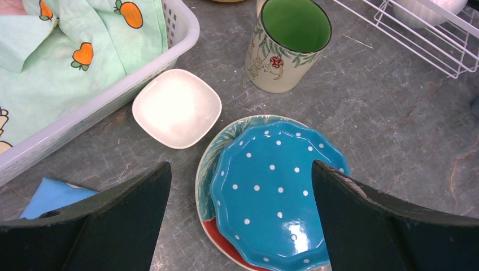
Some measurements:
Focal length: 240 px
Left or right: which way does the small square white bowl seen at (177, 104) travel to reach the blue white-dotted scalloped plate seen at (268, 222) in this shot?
right
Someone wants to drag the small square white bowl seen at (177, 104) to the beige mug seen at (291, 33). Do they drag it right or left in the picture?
right
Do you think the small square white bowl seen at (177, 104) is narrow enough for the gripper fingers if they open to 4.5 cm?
no
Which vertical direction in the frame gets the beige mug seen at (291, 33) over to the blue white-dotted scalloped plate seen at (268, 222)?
down
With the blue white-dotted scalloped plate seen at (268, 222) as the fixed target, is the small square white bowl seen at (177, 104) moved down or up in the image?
down
